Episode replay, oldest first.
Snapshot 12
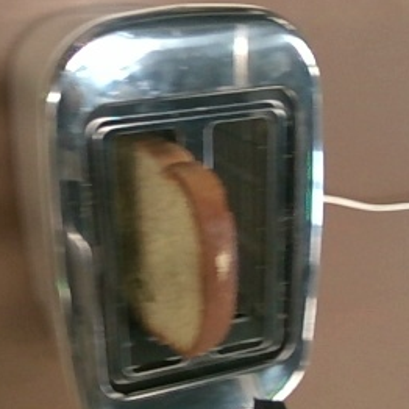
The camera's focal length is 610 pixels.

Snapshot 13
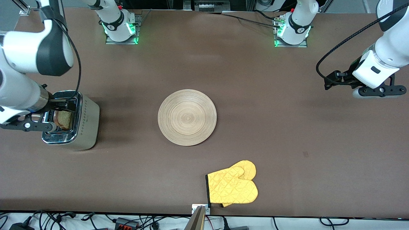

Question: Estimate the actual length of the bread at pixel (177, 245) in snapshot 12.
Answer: 0.111 m

